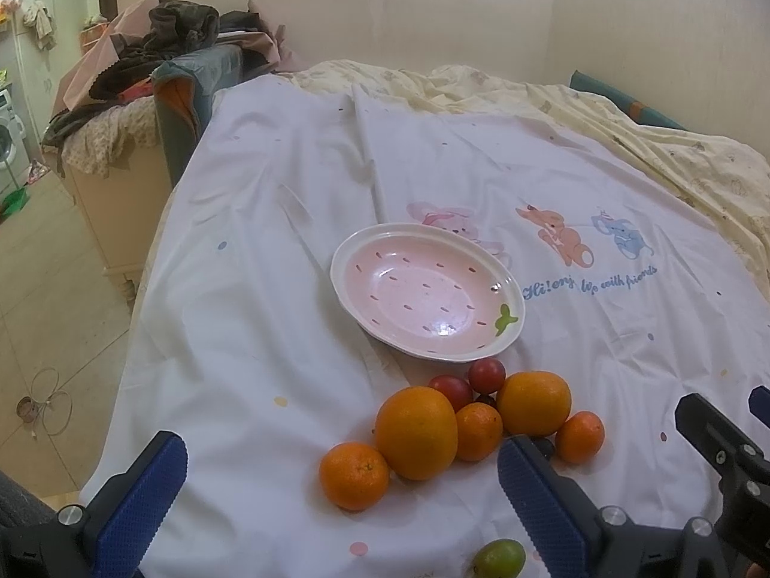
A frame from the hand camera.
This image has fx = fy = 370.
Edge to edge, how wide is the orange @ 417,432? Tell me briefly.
To fit around the orange @ 417,432, the fingers should spread 5.3 centimetres.
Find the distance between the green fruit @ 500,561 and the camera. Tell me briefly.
In this image, the depth of the green fruit @ 500,561 is roughly 17.5 centimetres.
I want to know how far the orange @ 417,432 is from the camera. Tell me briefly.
Looking through the camera, the orange @ 417,432 is about 21.9 centimetres away.
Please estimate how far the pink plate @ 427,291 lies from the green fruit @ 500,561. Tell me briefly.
The 3D distance between the pink plate @ 427,291 and the green fruit @ 500,561 comes to 27.5 centimetres.
